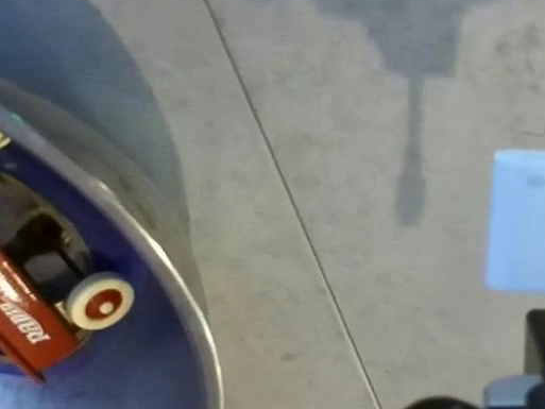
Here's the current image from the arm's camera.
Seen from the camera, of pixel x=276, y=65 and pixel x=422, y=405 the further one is pixel x=276, y=65.
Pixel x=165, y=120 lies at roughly 0.27 meters from the camera.
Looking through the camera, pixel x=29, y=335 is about 0.24 meters away.
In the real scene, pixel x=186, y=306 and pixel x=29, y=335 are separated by 0.05 meters, point to point.
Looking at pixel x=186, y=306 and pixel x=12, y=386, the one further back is pixel x=12, y=386.
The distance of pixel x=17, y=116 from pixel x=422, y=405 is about 0.13 meters.
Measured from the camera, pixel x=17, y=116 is 0.20 meters away.
